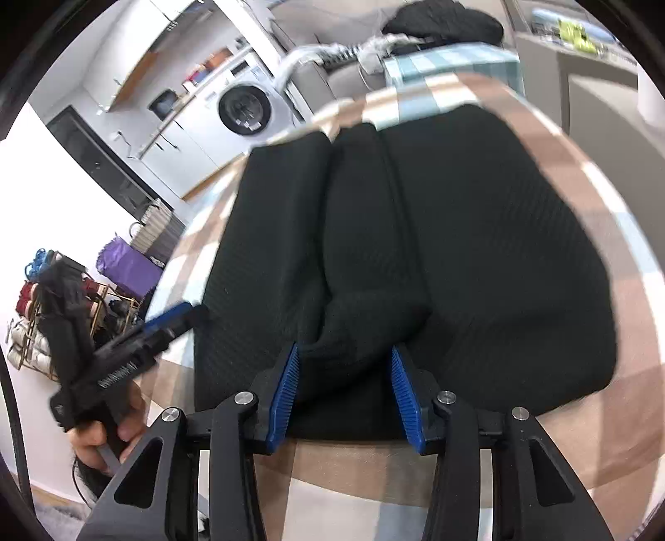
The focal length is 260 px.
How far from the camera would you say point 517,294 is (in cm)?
13.4

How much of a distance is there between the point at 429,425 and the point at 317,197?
0.226 meters

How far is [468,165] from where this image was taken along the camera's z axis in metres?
0.204

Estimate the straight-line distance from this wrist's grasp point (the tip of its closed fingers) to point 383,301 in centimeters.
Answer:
4.3

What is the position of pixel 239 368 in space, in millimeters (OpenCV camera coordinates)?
(-84, 63, 183)

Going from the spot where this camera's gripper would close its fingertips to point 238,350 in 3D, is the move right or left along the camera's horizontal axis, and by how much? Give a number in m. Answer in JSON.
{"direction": "left", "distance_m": 0.088}

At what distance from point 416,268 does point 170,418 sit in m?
0.168

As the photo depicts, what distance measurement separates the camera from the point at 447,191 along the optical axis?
0.665ft

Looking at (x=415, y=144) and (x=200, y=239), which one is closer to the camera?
(x=415, y=144)

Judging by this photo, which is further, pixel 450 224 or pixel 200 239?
pixel 200 239

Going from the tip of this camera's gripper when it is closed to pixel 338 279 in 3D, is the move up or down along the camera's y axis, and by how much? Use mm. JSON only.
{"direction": "up", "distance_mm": 43}

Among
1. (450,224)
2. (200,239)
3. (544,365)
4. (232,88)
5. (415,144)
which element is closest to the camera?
(544,365)

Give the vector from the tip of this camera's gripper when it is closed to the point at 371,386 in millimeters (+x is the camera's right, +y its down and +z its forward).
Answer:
(15, 24, 19)

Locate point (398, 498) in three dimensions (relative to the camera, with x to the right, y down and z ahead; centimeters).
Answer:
(3.2, 12.8, 11.3)

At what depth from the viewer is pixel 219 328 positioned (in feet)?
0.690

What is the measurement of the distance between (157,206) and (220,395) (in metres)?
1.777

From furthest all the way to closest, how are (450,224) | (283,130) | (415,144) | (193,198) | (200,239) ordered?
(193,198)
(283,130)
(200,239)
(415,144)
(450,224)

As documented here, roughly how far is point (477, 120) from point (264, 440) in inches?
13.71

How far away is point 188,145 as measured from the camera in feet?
6.648

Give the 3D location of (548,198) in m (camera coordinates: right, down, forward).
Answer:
(0.163, -0.072, 0.147)

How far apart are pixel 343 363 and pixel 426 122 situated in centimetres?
31.2

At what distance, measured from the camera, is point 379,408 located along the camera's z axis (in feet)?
0.466

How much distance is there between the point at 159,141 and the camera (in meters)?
1.927

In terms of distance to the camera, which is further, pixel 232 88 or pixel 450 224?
pixel 232 88

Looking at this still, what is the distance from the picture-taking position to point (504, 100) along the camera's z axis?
0.257 metres

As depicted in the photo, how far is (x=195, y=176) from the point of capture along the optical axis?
242.4 centimetres

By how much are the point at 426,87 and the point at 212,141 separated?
2476 mm
